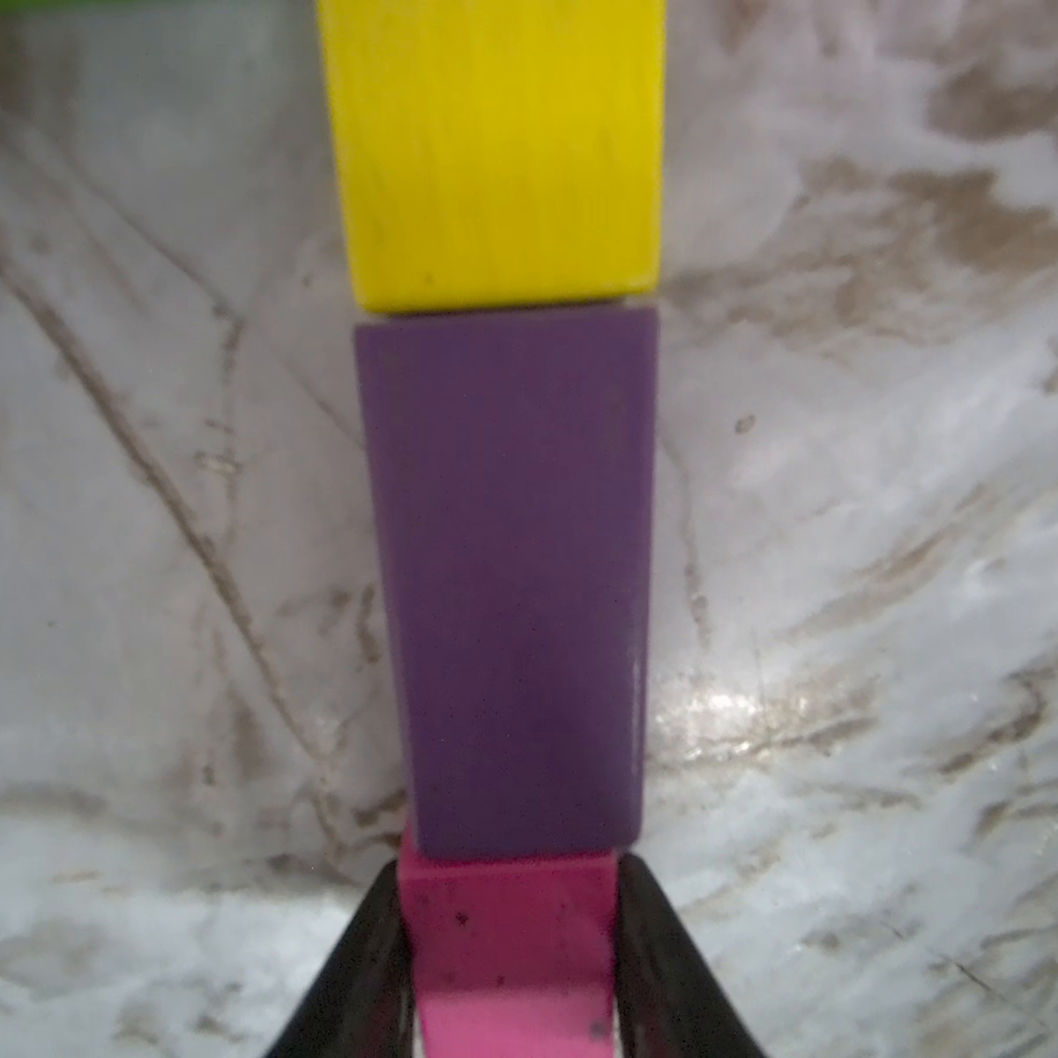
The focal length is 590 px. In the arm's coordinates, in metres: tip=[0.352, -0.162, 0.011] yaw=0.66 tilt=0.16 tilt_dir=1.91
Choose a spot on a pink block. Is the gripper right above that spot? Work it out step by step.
Pink block: at (505, 924)
Going straight down, the gripper lands at: (515, 884)
Error right in the image ~ -0.002 m
Error up in the image ~ 0.008 m, ignoring height (the point only appears below the landing spot because of the viewpoint)
Image right, in the arm's axes = (cos(yaw), sin(yaw)) = (cos(0.66), sin(0.66)) = (0.790, 0.613)
Image up, in the arm's axes = (-sin(yaw), cos(yaw)) = (-0.613, 0.790)
Move = error right * image right + error up * image up = -0.002 * (0.790, 0.613) + 0.008 * (-0.613, 0.790) = (-0.006, 0.005) m
New position = tip + move = (0.352, -0.162) + (-0.006, 0.005) = (0.346, -0.157) m
Length of the move = sqrt((-0.006)**2 + 0.005**2) = 0.008 m
Lined up (within 0.02 m)? 0.008 < 0.02, so yes
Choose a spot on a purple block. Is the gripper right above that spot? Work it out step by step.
Purple block: at (509, 587)
Going straight down, the gripper lands at: (515, 884)
Error right in the image ~ -0.001 m
Error up in the image ~ 0.054 m
Image right, in the arm's axes = (cos(yaw), sin(yaw)) = (cos(0.66), sin(0.66)) = (0.790, 0.613)
Image up, in the arm's axes = (-sin(yaw), cos(yaw)) = (-0.613, 0.790)
Move = error right * image right + error up * image up = -0.001 * (0.790, 0.613) + 0.054 * (-0.613, 0.790) = (-0.034, 0.042) m
New position = tip + move = (0.352, -0.162) + (-0.034, 0.042) = (0.318, -0.120) m
Length of the move = sqrt((-0.034)**2 + 0.042**2) = 0.054 m
Lined up (within 0.02 m)? 0.054 >= 0.02, so no
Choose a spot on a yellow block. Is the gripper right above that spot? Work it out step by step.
Yellow block: at (489, 146)
Going straight down, the gripper lands at: (515, 884)
Error right in the image ~ -0.002 m
Error up in the image ~ 0.092 m
Image right, in the arm's axes = (cos(yaw), sin(yaw)) = (cos(0.66), sin(0.66)) = (0.790, 0.613)
Image up, in the arm's axes = (-sin(yaw), cos(yaw)) = (-0.613, 0.790)
Move = error right * image right + error up * image up = -0.002 * (0.790, 0.613) + 0.092 * (-0.613, 0.790) = (-0.058, 0.071) m
New position = tip + move = (0.352, -0.162) + (-0.058, 0.071) = (0.294, -0.091) m
Length of the move = sqrt((-0.058)**2 + 0.071**2) = 0.092 m
Lined up (within 0.02 m)? 0.092 >= 0.02, so no
